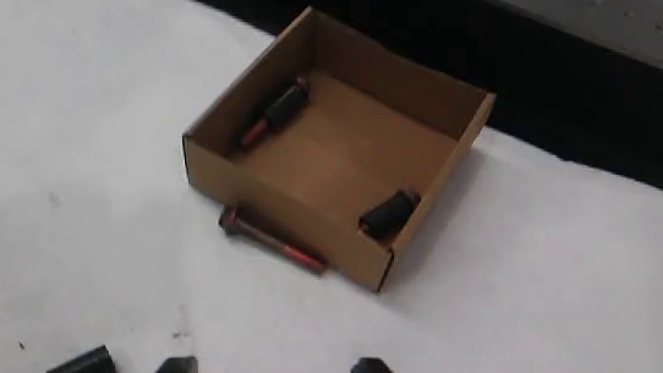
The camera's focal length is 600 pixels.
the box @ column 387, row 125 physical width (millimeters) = 151
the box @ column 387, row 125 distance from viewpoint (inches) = 17.7
